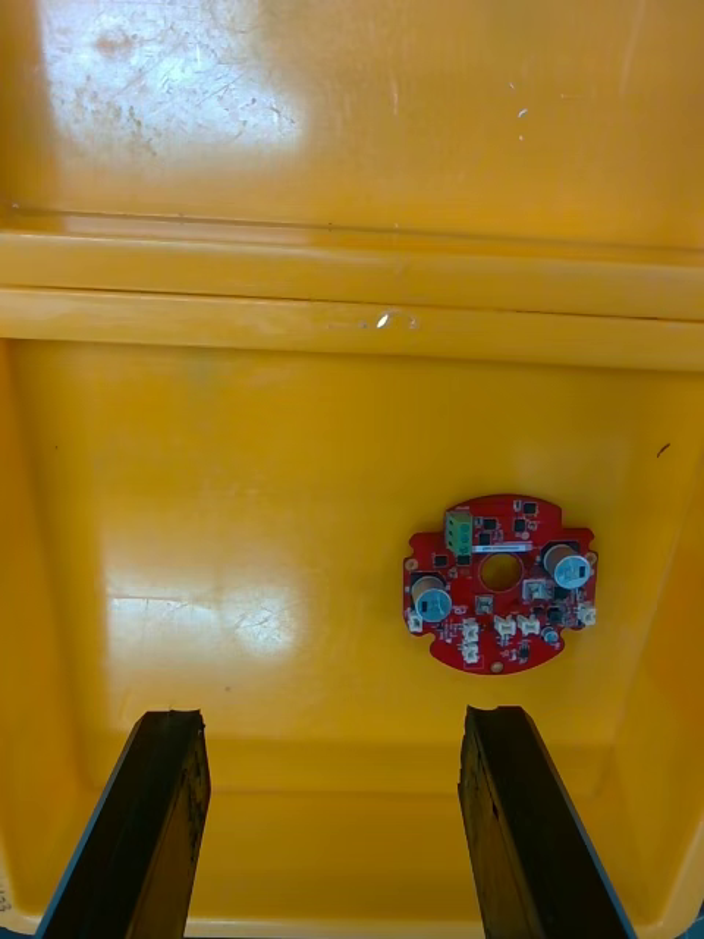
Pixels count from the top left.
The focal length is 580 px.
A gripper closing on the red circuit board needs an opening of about 3.5 in.
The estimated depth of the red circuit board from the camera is 10.3 in.
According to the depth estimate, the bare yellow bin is 6.7 in from the camera.
